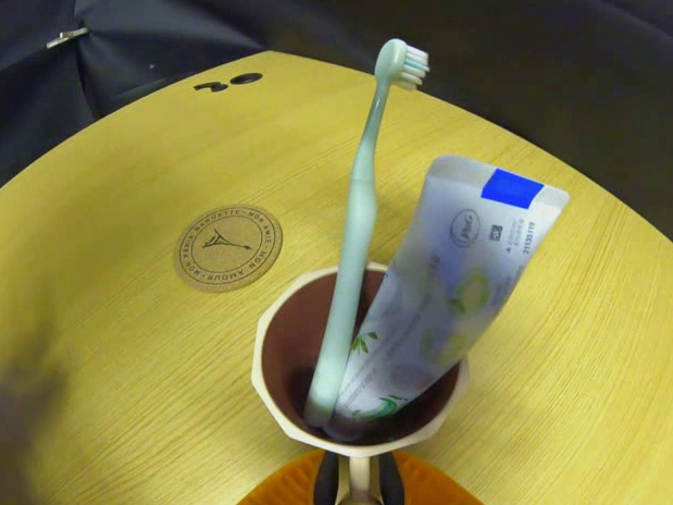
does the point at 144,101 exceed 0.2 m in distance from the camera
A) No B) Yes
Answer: B
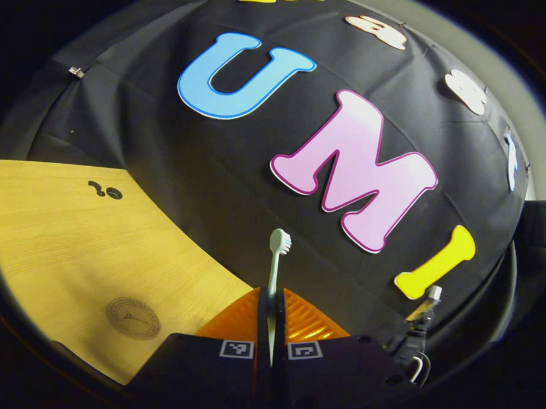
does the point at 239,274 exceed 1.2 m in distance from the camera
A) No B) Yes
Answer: A
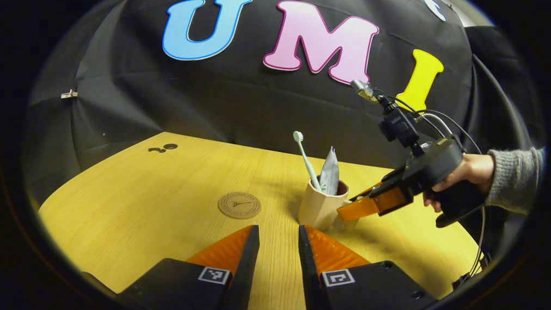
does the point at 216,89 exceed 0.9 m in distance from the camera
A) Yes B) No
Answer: B
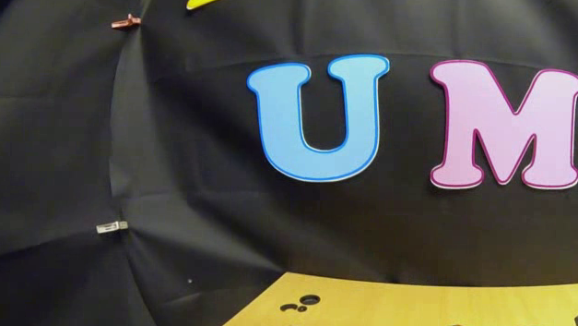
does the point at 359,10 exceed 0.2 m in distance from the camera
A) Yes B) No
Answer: A
